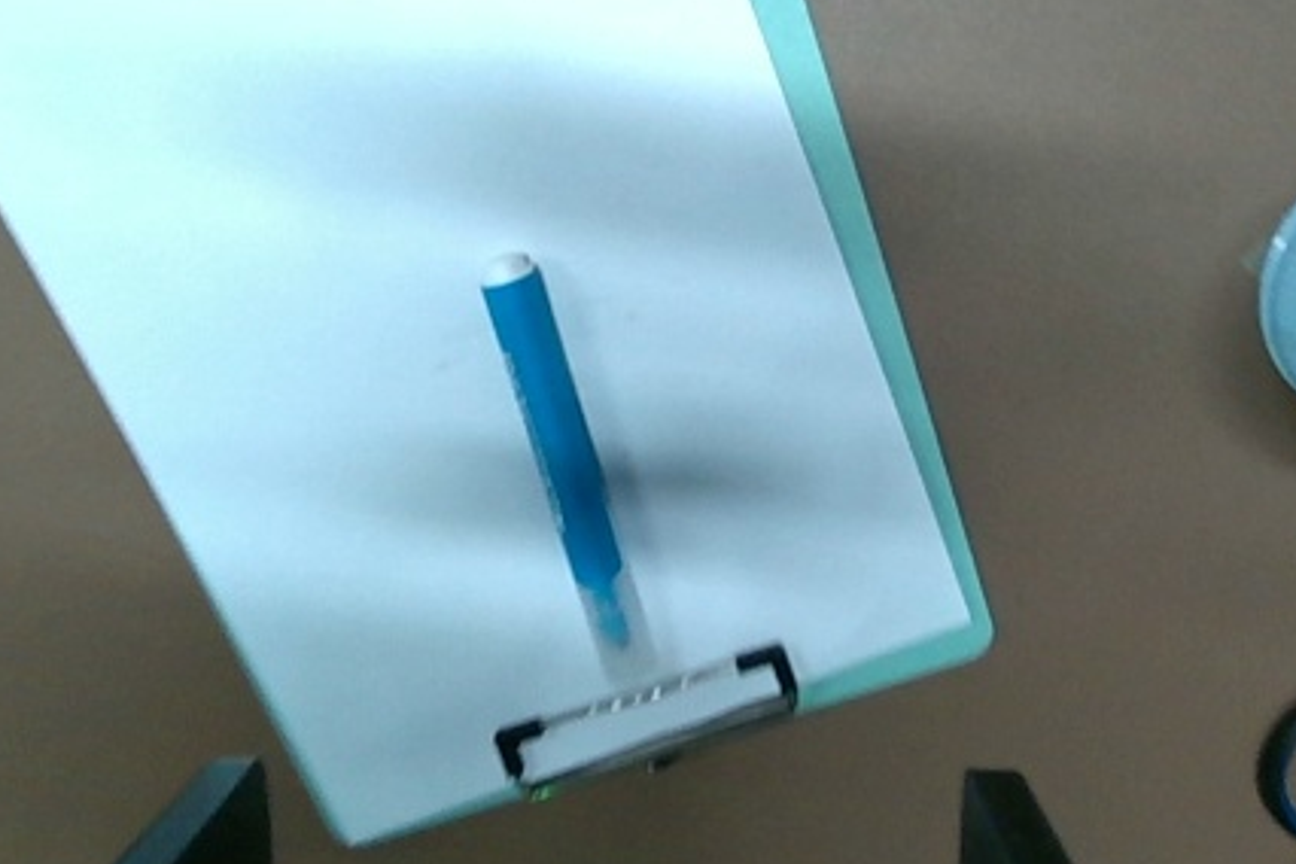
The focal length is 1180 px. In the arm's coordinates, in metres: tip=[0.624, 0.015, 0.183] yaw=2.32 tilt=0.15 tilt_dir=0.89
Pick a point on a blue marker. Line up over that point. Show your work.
Blue marker: at (518, 296)
Spot straight below the gripper: (646, 412)
Offset right in the image ≈ -0.034 m
Offset up in the image ≈ 0.037 m
Image right, in the arm's axes = (cos(yaw), sin(yaw)) = (cos(2.32), sin(2.32)) = (-0.681, 0.732)
Image up, in the arm's axes = (-sin(yaw), cos(yaw)) = (-0.732, -0.681)
Move = offset right * image right + offset up * image up = -0.034 * (-0.681, 0.732) + 0.037 * (-0.732, -0.681) = (-0.004, -0.050) m
New position = tip + move = (0.624, 0.015) + (-0.004, -0.050) = (0.620, -0.035) m
Distance to move = sqrt((-0.004)^2 + (-0.050)^2) = 0.050 m
Already lined up (within 0.02 m)? 0.050 >= 0.02, so no
